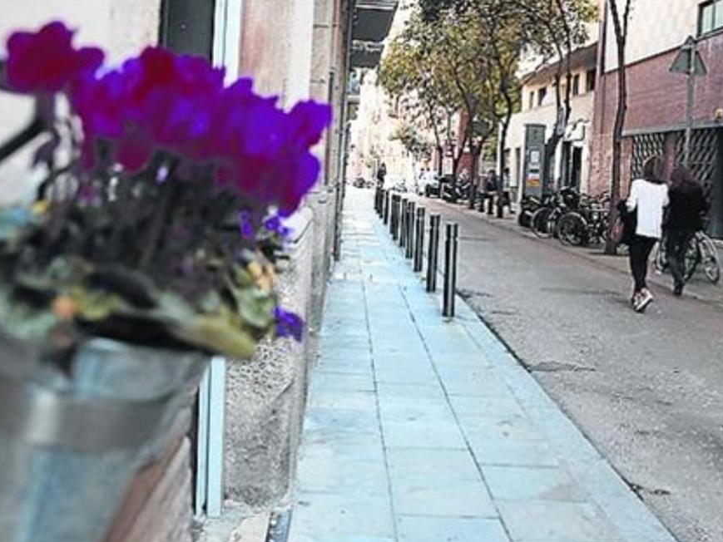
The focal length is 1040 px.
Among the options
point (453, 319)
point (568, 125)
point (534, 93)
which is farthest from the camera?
point (534, 93)

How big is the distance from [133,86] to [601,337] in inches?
375

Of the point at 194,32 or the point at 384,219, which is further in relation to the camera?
the point at 384,219

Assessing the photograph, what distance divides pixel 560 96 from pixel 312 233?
30.9 meters

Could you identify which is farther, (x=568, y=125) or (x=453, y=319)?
(x=568, y=125)

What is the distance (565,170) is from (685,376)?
3344cm

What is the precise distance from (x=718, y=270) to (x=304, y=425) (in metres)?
11.9

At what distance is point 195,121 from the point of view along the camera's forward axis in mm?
1221

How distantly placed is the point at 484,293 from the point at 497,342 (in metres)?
4.26

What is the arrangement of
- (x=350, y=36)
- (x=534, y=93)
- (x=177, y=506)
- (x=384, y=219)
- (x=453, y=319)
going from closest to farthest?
(x=177, y=506)
(x=453, y=319)
(x=350, y=36)
(x=384, y=219)
(x=534, y=93)

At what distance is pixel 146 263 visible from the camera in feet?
4.04

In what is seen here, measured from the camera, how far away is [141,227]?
127 cm

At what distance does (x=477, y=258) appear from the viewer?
19.2m

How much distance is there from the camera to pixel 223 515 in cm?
410

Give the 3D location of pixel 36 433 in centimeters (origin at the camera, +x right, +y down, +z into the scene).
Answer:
(-35, 18, 114)

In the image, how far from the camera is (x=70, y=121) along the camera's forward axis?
1.28m

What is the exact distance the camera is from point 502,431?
619cm

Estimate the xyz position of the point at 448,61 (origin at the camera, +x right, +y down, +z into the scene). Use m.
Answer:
(3.53, -8.45, 41.81)

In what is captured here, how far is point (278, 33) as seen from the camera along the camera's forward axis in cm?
413

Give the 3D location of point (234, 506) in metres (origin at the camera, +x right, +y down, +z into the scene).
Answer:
(-0.51, 0.95, 4.19)

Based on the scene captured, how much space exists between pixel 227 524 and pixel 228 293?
286 cm

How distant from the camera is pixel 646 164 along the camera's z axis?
12882mm

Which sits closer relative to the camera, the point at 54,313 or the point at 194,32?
the point at 54,313
